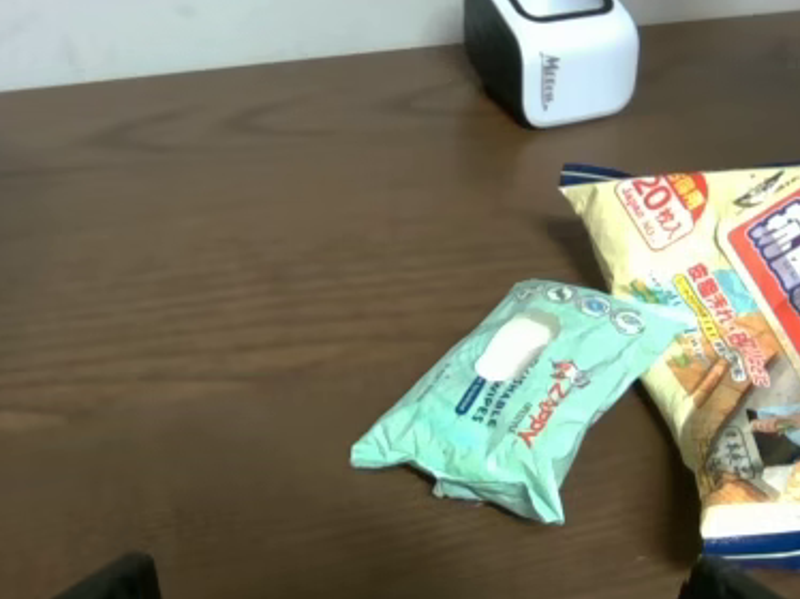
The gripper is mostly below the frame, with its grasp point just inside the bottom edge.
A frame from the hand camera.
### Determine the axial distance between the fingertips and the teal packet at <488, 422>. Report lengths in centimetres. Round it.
14

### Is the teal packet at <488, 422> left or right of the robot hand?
right

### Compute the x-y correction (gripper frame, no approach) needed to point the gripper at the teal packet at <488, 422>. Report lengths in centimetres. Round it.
right: 3, down: 6

